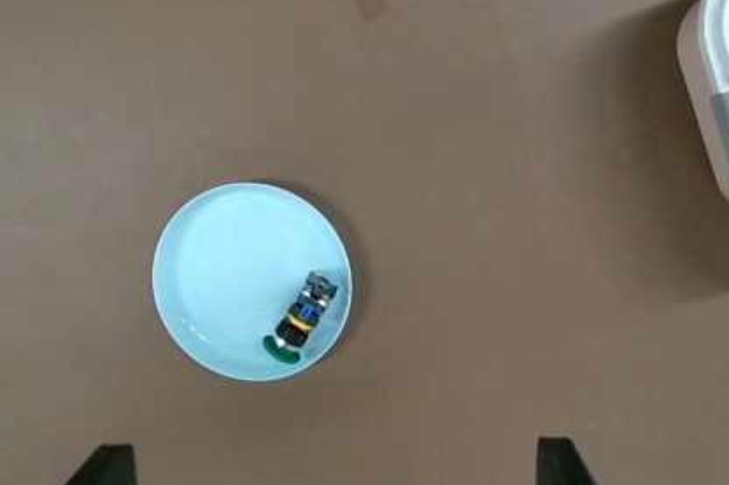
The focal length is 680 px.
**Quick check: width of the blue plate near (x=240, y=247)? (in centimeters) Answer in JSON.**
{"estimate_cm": 18.4}

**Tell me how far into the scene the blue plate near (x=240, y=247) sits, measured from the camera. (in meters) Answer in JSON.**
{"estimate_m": 0.628}

